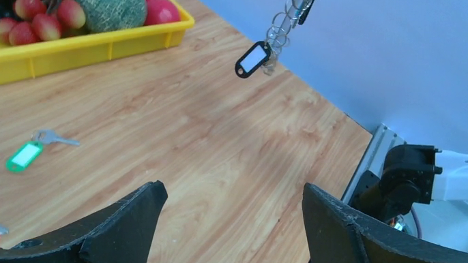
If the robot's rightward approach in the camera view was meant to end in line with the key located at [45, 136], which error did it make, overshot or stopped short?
Overshot.

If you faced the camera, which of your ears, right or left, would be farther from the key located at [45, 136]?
Left.

